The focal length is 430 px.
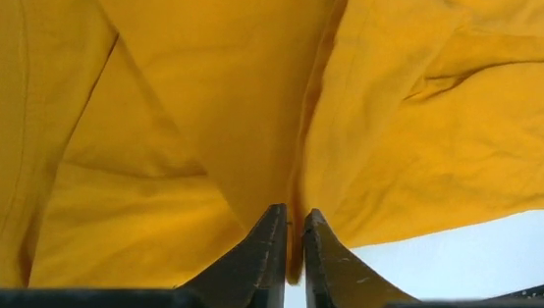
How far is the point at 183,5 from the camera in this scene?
0.639 feet

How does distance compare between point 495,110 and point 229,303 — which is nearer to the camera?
point 229,303

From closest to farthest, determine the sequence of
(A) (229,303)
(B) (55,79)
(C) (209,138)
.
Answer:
(A) (229,303) → (B) (55,79) → (C) (209,138)

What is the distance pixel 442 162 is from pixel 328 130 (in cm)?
11.1

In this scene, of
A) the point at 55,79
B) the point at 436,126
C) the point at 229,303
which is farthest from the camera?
the point at 436,126

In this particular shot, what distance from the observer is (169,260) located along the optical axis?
0.695 feet

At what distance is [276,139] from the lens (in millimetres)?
218

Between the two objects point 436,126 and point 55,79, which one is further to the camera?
point 436,126

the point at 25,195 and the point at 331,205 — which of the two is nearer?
the point at 25,195

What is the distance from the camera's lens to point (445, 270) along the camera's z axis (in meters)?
0.307

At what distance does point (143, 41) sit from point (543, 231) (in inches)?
13.63

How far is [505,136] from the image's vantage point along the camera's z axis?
11.78 inches

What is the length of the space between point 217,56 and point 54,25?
6.9 cm

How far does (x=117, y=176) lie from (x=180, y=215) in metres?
0.036

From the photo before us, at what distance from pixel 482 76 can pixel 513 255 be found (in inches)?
6.20

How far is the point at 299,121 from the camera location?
221 millimetres

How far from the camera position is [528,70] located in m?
0.296

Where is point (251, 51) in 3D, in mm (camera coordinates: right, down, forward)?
(-10, -51, 213)

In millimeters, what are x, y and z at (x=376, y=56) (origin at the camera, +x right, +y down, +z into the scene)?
(55, -51, 222)

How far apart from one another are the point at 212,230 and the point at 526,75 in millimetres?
246

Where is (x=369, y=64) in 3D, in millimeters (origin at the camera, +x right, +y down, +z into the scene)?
(51, -47, 220)

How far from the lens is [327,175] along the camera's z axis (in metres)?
0.215

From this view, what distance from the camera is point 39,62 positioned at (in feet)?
0.589
